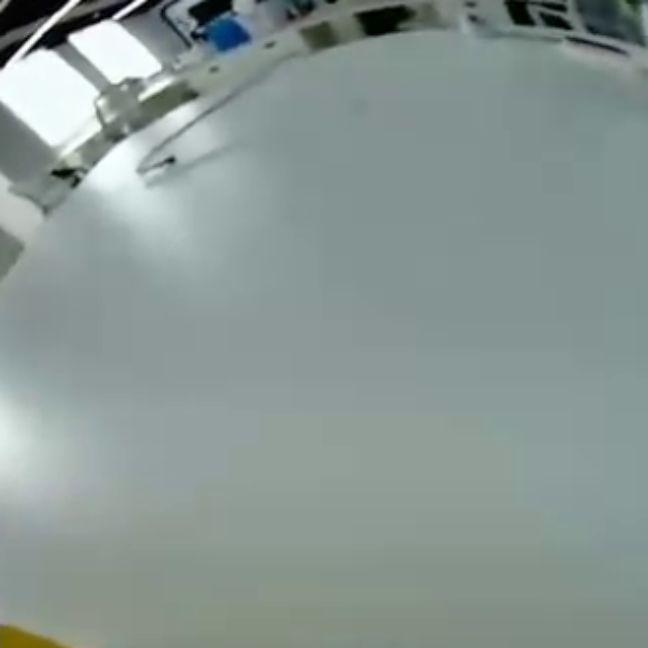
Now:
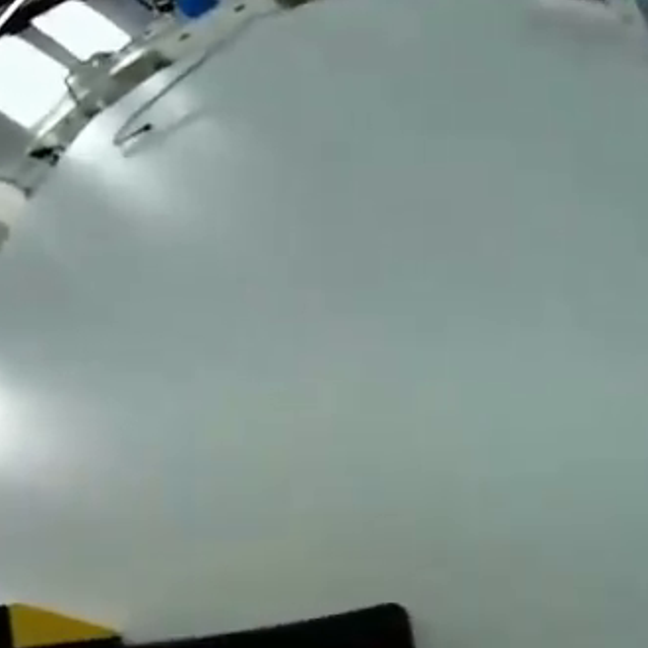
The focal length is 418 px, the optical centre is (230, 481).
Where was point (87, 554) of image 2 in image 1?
[75, 580]
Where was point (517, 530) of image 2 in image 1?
[512, 583]
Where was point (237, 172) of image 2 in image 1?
[255, 209]
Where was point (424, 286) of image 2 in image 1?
[433, 335]
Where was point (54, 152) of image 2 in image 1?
[76, 174]
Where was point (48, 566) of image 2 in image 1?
[34, 588]
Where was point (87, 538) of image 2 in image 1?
[76, 564]
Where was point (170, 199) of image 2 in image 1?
[186, 231]
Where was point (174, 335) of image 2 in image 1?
[180, 368]
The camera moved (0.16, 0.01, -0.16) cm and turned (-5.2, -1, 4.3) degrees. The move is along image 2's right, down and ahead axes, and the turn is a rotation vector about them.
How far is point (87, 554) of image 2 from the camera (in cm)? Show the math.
Match in image 1: (75, 580)
Lens distortion: too large to triangulate
Estimated depth ~ 20.8 cm
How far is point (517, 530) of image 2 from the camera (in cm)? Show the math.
Match in image 1: (512, 583)
Lens distortion: too large to triangulate
Estimated depth ~ 10.3 cm
